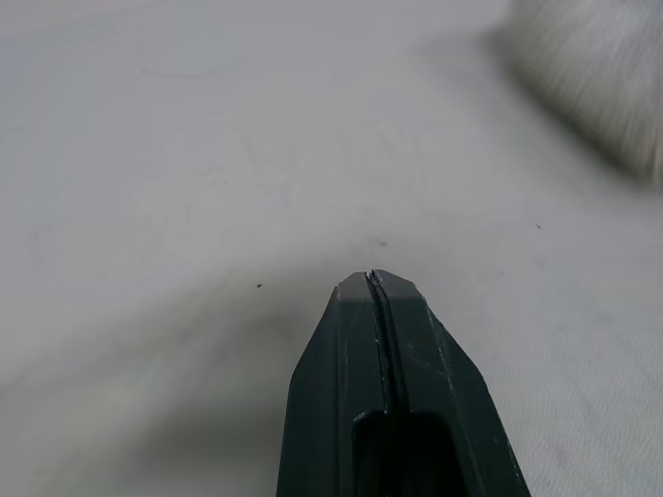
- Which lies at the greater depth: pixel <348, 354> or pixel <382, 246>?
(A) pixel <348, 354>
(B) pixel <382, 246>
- (B) pixel <382, 246>
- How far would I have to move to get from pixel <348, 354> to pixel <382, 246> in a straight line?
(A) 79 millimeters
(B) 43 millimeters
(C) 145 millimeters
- (A) 79 millimeters
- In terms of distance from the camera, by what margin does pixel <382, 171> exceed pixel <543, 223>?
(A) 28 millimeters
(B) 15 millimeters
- (A) 28 millimeters
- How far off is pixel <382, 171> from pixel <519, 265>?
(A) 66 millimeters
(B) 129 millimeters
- (A) 66 millimeters
